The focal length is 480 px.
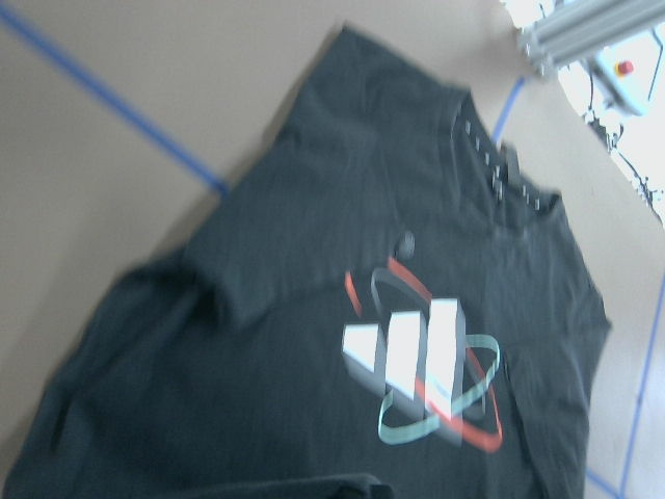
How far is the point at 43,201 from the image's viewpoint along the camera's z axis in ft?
0.980

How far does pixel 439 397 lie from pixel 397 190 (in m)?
0.198

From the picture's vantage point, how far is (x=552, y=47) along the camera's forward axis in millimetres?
554

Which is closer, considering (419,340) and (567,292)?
(419,340)

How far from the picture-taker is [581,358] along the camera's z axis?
56.1cm

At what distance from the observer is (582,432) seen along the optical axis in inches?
21.04

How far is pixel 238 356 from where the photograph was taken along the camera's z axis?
0.348 metres

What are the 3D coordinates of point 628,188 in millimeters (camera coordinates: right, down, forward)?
(429, -93, 702)

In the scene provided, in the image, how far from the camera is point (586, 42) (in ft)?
1.732

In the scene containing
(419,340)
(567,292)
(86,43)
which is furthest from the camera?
(567,292)

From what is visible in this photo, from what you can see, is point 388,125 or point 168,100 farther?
point 388,125

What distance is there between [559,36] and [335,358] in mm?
438

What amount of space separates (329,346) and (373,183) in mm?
152

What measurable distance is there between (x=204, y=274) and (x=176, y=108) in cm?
12.3

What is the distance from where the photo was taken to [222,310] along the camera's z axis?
1.132 feet

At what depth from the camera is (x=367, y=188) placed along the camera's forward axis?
0.435m

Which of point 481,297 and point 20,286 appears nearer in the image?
point 20,286

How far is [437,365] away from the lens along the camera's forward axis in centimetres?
45.7

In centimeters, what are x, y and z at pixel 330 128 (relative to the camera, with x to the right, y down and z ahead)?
(-0.2, -10.7, 41.7)

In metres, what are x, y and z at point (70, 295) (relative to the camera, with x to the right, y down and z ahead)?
(-0.164, 0.027, 0.301)

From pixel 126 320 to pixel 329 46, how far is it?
286 millimetres

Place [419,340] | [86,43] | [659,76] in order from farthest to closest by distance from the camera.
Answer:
1. [659,76]
2. [419,340]
3. [86,43]

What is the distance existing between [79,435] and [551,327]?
1.558 feet
